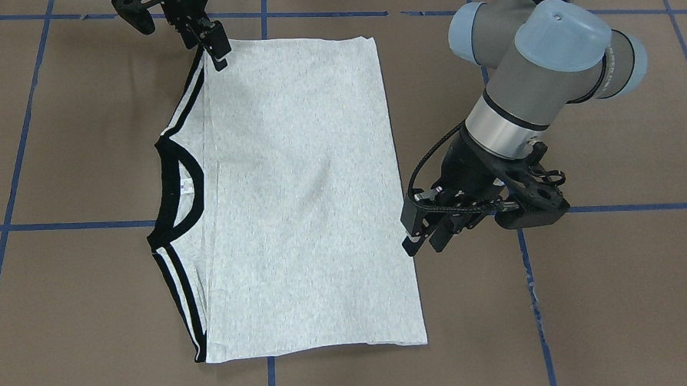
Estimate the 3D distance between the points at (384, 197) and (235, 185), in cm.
24.0
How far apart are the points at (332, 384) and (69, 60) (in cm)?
69.1
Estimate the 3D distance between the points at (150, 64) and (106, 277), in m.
0.373
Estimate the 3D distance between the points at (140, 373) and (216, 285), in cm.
15.4
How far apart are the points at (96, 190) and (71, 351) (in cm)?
24.0
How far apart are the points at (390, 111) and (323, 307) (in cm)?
35.6
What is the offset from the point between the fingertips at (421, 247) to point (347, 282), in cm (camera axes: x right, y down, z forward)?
-8.7, 6.8, 9.5
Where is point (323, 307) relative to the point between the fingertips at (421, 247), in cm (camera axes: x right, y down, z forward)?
-12.3, 9.9, 7.4
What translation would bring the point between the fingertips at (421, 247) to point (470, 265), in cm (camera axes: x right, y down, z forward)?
10.5, 5.2, 13.1
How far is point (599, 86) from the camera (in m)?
0.536
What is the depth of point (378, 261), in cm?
80.3
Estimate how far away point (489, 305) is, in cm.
79.1
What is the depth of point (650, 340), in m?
0.783
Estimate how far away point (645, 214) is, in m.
0.866
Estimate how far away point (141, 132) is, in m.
0.884
